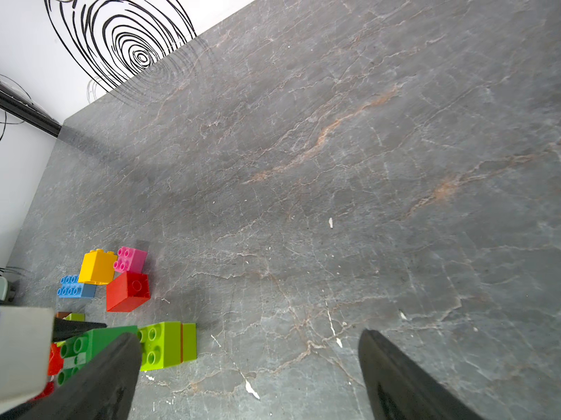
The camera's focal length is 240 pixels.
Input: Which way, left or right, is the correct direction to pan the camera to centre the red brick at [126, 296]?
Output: left
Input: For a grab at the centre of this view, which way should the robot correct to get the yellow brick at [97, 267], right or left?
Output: left
